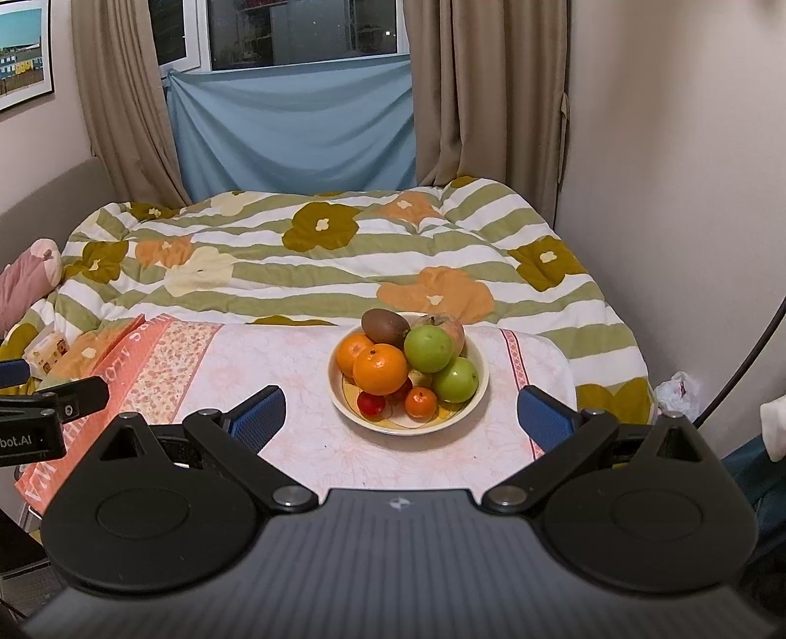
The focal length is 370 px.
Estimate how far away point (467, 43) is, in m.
1.030
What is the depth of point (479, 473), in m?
0.351
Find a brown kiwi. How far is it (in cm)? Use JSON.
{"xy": [384, 326], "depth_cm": 43.0}
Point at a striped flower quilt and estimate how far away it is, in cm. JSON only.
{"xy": [344, 256], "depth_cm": 101.0}
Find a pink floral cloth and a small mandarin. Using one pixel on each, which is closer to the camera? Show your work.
Pink floral cloth: pixel (275, 354), depth ~ 49.8 cm
Small mandarin: pixel (420, 401), depth ~ 39.3 cm
Comparison: 39.3 < 49.8
Answer: small mandarin
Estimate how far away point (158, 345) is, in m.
0.506
